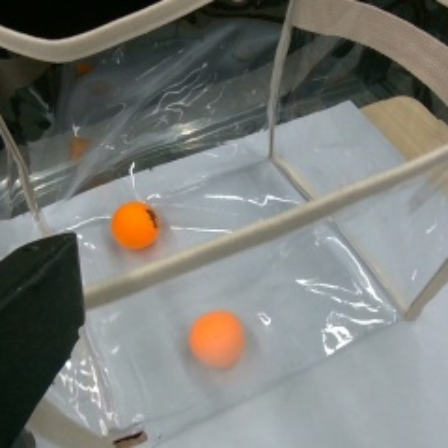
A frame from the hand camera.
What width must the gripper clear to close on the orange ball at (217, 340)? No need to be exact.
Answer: roughly 40 mm
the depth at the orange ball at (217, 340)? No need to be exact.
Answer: Depth: 288 mm.
